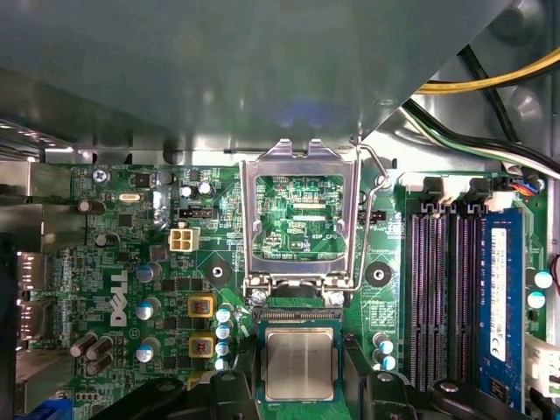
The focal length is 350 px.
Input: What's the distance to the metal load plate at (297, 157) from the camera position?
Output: Close to 143 mm.
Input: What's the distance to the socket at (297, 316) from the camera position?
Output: Close to 156 mm.
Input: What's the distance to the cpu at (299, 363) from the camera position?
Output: Close to 151 mm.
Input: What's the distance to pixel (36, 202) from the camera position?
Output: Close to 138 mm.
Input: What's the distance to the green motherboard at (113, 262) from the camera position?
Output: Close to 161 mm.
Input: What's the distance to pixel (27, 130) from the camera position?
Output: Close to 132 mm.
